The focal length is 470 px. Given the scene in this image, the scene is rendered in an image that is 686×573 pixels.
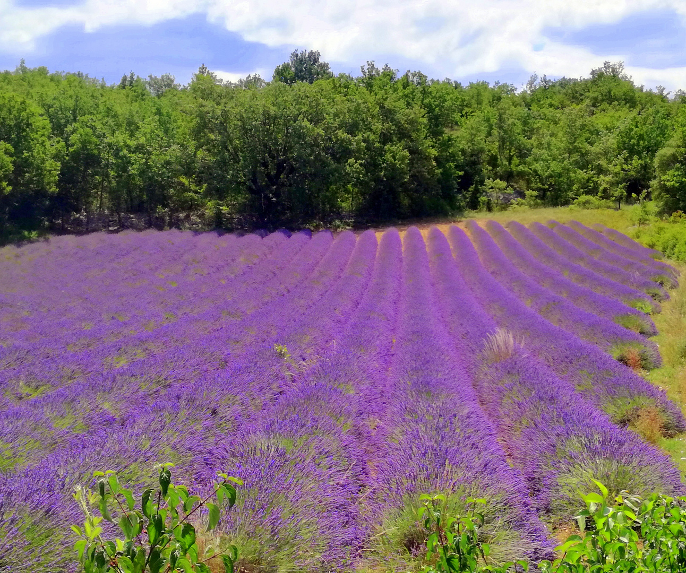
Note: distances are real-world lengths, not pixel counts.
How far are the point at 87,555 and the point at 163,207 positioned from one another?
2777 centimetres

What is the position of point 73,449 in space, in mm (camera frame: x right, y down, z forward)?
(-2137, 1291, 3707)

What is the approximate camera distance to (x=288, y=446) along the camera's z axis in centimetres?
411

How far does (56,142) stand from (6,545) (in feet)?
91.1

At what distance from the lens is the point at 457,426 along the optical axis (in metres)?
4.68

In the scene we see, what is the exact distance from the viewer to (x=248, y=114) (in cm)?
2300

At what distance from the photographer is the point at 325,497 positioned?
141 inches

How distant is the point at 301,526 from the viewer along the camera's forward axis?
3.22 metres

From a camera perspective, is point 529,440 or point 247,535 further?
point 529,440

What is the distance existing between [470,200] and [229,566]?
34.1m

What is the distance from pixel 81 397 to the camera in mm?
4723

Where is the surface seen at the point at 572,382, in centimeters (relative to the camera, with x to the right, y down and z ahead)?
(310, 130, 630)

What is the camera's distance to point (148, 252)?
1706cm

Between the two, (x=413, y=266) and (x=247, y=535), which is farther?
(x=413, y=266)

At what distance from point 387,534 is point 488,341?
180 inches

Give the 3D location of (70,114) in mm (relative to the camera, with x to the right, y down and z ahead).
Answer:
(-15744, -9969, 27047)

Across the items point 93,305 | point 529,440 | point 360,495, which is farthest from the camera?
point 93,305

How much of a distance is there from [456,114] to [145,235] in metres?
22.2

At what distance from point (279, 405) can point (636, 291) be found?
9927 mm

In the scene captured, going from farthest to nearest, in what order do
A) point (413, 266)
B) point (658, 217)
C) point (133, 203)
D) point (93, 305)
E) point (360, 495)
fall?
point (133, 203) > point (658, 217) > point (413, 266) > point (93, 305) > point (360, 495)

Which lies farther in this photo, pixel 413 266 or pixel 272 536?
pixel 413 266

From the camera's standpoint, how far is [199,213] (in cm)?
2797

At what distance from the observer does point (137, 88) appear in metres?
55.6
